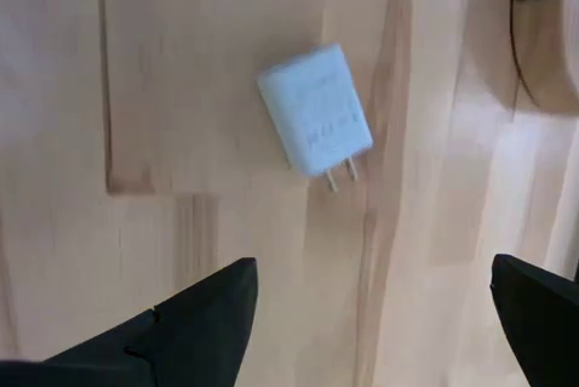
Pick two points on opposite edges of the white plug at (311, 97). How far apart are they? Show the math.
Actual size ≈ 4.7 cm
Edge pixels: (295, 57), (339, 163)
Size in pixels = √((339 − 295)² + (163 − 57)²) = 115 px
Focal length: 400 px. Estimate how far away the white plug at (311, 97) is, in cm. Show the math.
Depth = focal length × actual size / size in pixels = 400 × 4.7 / 115 = 16.3 cm
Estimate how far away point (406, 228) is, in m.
0.24
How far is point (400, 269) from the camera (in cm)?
24.4
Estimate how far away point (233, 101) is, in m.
0.17
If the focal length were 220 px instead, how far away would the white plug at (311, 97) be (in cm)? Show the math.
Depth = focal length × actual size / size in pixels = 220 × 4.7 / 115 = 9.0 cm
